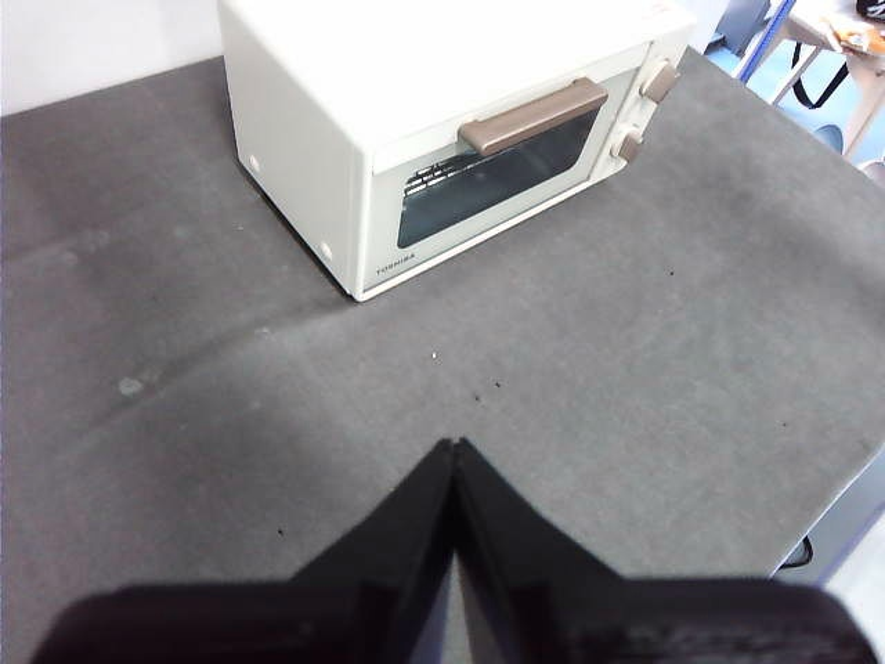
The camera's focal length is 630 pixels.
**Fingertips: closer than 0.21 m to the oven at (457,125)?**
No

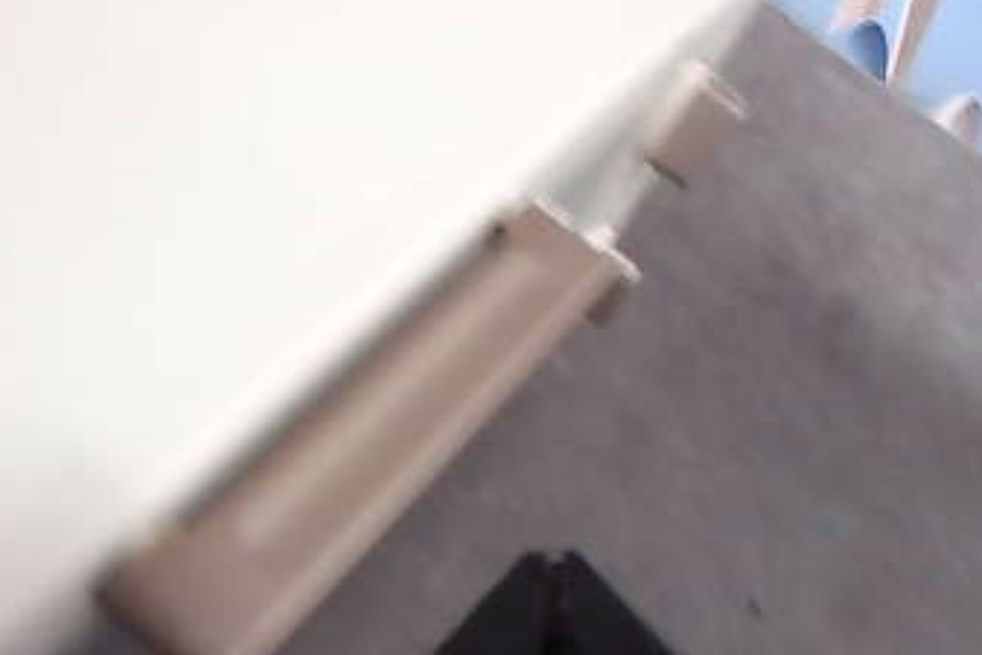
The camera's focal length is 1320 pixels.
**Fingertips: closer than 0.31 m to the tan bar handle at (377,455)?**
Yes

